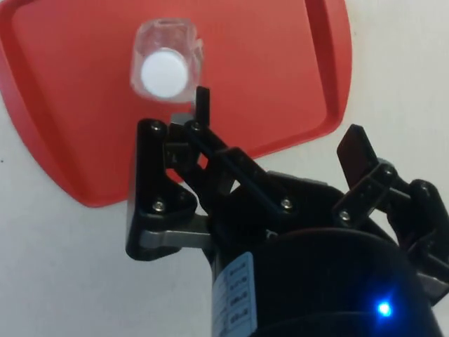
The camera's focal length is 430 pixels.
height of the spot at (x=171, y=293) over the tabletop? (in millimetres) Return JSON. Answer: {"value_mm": 0}
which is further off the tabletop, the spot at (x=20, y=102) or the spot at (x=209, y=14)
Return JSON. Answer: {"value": "spot at (x=20, y=102)"}
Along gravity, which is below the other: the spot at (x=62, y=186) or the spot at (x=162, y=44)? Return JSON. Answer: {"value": "spot at (x=62, y=186)"}
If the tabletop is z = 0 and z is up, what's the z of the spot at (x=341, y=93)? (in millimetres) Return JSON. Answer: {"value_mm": 22}
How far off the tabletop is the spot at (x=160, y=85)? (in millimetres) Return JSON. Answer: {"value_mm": 226}
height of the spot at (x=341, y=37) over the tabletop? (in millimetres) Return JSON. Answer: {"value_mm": 25}
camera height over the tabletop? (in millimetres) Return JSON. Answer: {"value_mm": 517}
